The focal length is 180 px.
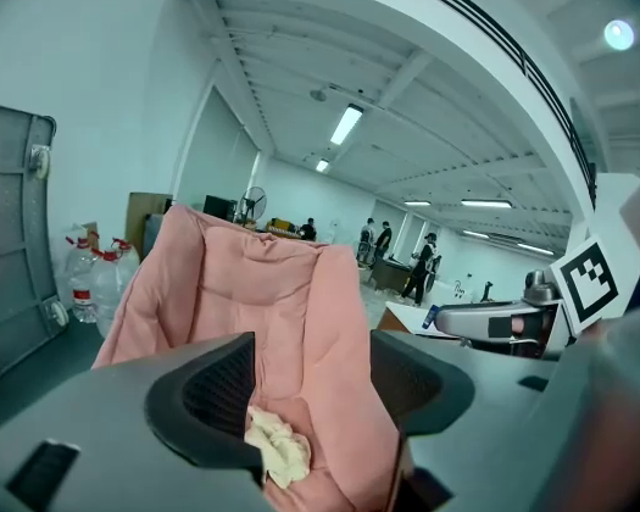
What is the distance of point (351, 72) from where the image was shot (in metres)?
1.528

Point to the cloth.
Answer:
(277,446)

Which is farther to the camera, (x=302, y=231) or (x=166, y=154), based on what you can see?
(x=302, y=231)

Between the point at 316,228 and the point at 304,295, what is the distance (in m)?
4.516

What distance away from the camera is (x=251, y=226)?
14.827ft

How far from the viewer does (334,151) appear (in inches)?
165.54

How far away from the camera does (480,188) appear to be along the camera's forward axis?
304.3 centimetres

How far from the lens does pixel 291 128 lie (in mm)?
3585

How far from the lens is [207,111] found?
187.1cm

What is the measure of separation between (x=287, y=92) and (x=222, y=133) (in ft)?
4.201

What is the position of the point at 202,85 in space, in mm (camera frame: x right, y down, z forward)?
(-1354, -1949, 1399)

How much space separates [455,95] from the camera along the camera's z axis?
128.8 cm

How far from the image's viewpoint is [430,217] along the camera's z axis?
5048mm

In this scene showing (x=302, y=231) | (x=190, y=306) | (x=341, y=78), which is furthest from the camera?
(x=302, y=231)

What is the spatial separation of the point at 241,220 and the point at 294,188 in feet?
5.832

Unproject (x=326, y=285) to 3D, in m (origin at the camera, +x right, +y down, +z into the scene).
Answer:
(0.021, 0.103, 0.630)

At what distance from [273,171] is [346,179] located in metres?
2.115

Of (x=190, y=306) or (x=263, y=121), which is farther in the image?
(x=263, y=121)
